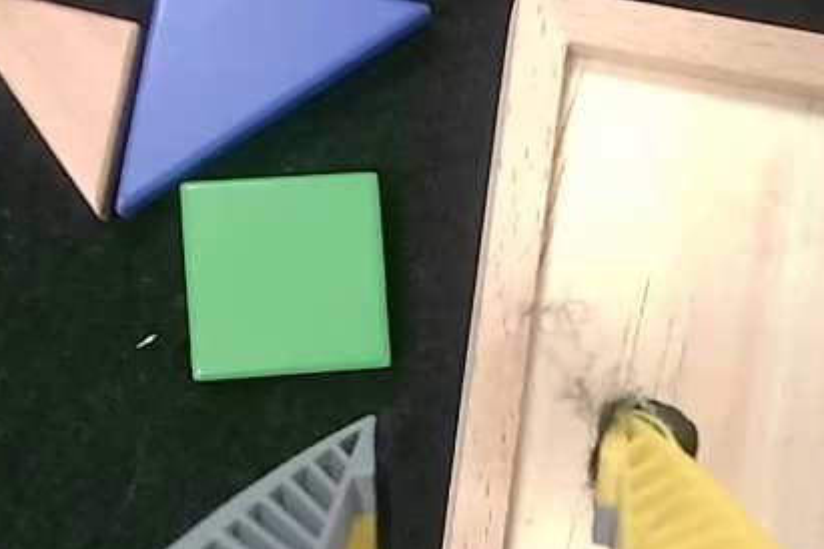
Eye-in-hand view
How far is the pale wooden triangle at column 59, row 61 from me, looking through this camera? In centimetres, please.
Roughly 16.1 cm from the viewpoint.
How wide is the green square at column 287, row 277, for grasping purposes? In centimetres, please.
3.5 cm
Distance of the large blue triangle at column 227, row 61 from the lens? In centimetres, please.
Depth: 16.1 cm.
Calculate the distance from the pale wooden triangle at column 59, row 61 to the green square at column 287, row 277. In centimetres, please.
They're about 5.5 cm apart.
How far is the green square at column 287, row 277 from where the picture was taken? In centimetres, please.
It's about 16.1 cm away.
